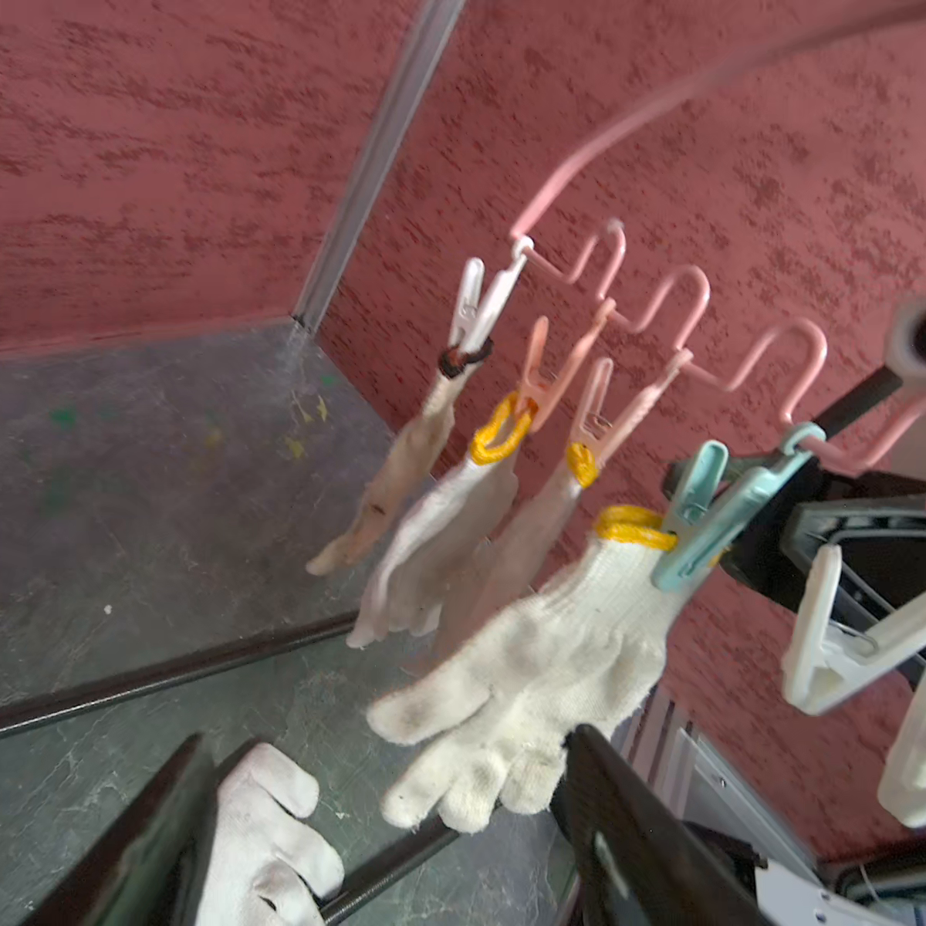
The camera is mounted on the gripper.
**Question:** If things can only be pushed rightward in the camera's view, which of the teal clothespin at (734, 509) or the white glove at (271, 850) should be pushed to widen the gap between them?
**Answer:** the teal clothespin

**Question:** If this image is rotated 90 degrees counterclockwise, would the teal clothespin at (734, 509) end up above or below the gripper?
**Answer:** above

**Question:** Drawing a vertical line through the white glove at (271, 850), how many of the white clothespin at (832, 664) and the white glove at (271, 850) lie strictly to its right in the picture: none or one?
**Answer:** one

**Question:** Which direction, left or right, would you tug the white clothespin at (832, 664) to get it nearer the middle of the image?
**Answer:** left

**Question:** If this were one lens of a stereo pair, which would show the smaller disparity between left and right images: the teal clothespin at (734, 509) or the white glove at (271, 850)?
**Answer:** the white glove

